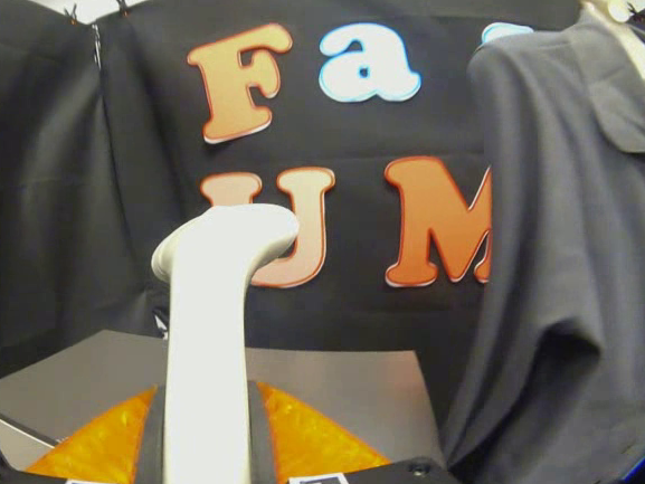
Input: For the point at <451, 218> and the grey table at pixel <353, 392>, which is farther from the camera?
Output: The point at <451, 218>.
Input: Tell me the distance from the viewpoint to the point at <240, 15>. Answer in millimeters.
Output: About 831 millimeters.
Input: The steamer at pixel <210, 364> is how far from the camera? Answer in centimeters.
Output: About 11.7 centimeters.
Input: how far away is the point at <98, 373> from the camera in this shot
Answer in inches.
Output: About 15.7 inches.
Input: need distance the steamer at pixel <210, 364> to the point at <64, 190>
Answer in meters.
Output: About 0.880 meters.
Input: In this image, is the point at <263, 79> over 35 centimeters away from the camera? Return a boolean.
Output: True
